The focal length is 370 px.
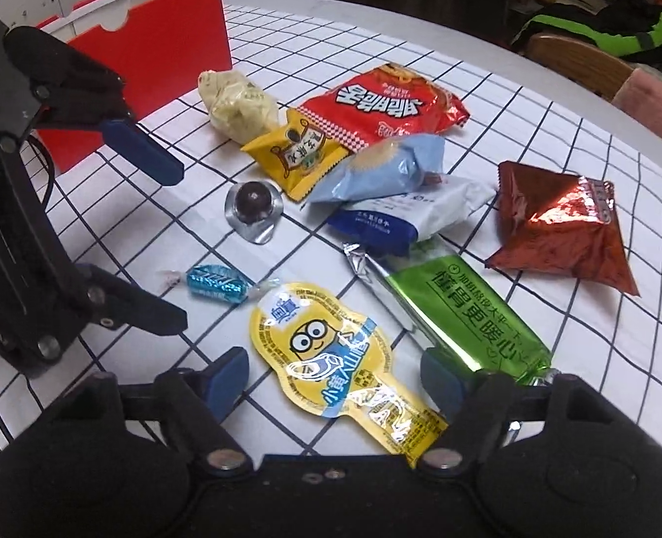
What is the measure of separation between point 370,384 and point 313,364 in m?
0.027

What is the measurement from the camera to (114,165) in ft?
0.845

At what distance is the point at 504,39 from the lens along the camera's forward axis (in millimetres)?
2138

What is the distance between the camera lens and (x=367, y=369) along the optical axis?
0.159 meters

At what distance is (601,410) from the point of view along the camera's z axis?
6.5 cm

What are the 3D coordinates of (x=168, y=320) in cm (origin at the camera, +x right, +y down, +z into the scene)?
(-6.5, 2.1, 13.7)

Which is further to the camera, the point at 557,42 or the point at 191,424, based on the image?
the point at 557,42

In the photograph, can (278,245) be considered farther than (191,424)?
Yes

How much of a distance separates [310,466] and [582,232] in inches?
7.28

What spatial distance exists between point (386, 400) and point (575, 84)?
1.556 ft

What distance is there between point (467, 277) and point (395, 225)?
45mm

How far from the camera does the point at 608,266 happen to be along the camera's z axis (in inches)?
6.53

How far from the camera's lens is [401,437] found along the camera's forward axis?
0.145m

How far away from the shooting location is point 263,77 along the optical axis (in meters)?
0.328

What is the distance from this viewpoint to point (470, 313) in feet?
0.542

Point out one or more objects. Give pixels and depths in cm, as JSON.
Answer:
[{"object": "yellow cartoon pouch", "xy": [339, 366], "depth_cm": 15.9}, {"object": "green bar wrapper", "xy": [472, 322], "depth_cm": 16.3}, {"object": "red box", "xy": [167, 41], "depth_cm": 26.1}]

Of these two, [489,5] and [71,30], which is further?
[489,5]

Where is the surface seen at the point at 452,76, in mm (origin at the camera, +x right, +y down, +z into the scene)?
(129, -205, 336)
